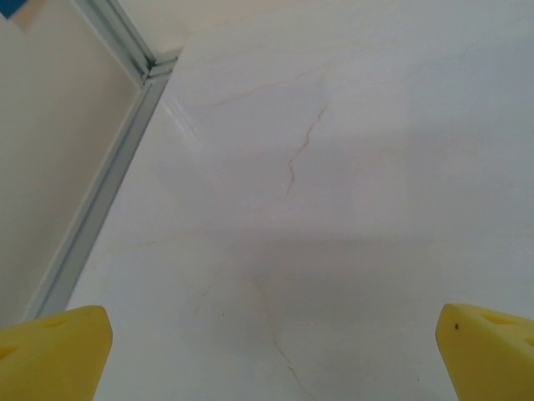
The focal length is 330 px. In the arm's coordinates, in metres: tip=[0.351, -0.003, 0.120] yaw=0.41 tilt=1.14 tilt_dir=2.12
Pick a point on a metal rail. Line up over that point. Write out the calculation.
Metal rail: pixel (109, 175)
Spot straight below the gripper: (331, 384)
Gap right in the picture: about -0.237 m
Gap up in the picture: about 0.230 m
Picture right, in the arm's axes = (cos(yaw), sin(yaw)) = (cos(0.41), sin(0.41)) = (0.917, 0.399)
Picture up, in the arm's axes = (-sin(yaw), cos(yaw)) = (-0.399, 0.917)
Move = gap right * picture right + gap up * picture up = -0.237 * (0.917, 0.399) + 0.230 * (-0.399, 0.917) = (-0.309, 0.116) m
Goal = tip + move = (0.351, -0.003) + (-0.309, 0.116) = (0.042, 0.113) m
Length of the move = sqrt((-0.309)^2 + 0.116^2) = 0.330 m
Lined up before moving (within 0.02 m)? 0.330 >= 0.02, so no
